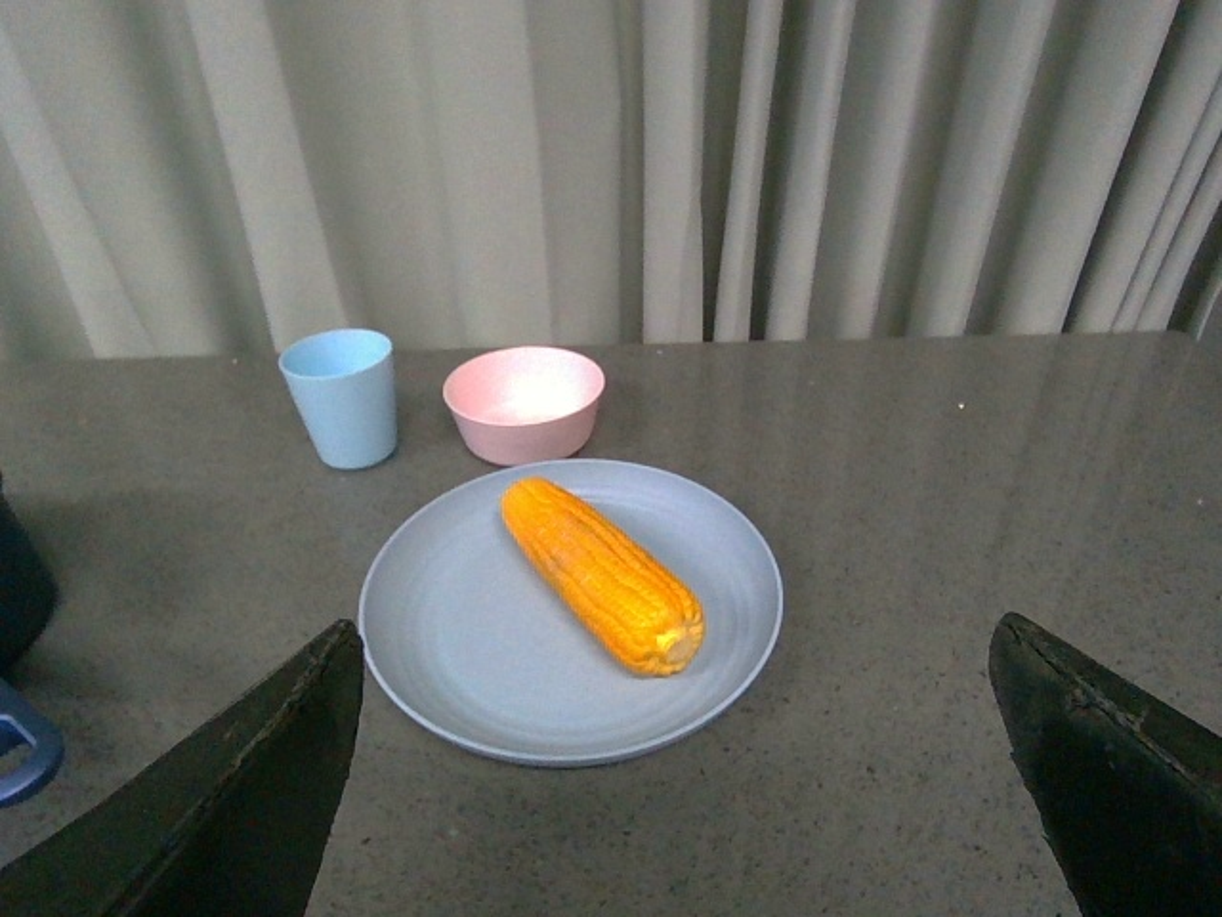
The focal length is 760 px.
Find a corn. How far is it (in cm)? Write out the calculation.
Position in the image: (596, 570)
Edge pixels: (568, 607), (634, 541)
Apparent size = √((634 − 568)² + (607 − 541)²) = 93 px
Real size ≈ 4.9 cm
Depth = focal length × real size / apparent size = 760 × 4.9 / 93 = 40.0 cm
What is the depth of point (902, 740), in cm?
35.7
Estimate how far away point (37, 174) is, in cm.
62.4
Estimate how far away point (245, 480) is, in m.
0.547
